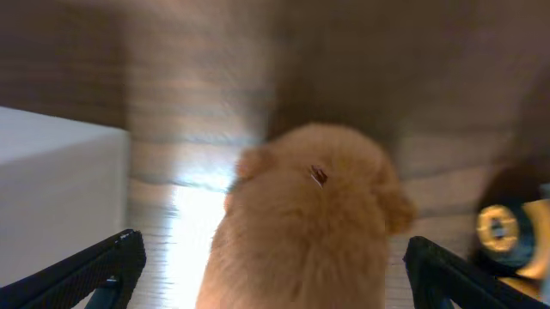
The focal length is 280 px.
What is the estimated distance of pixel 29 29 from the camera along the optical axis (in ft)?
0.47

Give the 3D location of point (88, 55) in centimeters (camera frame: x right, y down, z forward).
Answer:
(-9.7, -5.2, 14.5)

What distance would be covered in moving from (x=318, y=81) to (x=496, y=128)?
0.09 m

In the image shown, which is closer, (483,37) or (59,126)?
(483,37)

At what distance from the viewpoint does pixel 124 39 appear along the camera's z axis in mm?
142

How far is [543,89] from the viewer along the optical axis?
0.434ft

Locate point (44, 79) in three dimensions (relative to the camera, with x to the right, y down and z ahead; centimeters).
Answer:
(-12.4, -4.0, 15.0)

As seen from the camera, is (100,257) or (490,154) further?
(490,154)

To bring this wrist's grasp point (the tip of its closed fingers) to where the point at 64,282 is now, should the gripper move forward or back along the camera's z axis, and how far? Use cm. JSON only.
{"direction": "back", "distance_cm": 3.3}

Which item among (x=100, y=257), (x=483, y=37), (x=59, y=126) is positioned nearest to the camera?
(x=100, y=257)

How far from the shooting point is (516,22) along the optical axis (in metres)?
0.13

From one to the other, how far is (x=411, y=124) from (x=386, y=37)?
4.5 centimetres

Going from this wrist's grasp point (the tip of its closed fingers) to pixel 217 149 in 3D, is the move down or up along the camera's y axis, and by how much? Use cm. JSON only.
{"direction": "up", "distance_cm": 3.7}

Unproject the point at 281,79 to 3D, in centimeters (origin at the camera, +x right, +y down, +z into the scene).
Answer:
(0.5, -3.7, 14.1)

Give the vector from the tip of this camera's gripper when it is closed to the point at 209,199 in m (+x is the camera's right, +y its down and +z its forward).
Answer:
(-0.036, -0.008, 0.066)

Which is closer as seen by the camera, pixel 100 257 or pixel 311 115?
pixel 100 257

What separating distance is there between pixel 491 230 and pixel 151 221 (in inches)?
7.22

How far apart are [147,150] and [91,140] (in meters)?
0.03

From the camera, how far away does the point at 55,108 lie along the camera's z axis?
0.15 meters

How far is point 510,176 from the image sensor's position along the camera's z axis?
144mm

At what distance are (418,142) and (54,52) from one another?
0.644 ft

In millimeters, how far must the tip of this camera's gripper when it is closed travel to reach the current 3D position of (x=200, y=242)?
87

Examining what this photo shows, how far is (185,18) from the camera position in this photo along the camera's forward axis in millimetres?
137

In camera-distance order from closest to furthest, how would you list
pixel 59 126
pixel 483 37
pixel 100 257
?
pixel 100 257 → pixel 483 37 → pixel 59 126

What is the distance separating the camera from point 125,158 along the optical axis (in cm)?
15.8

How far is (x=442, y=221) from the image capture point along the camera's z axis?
0.15 metres
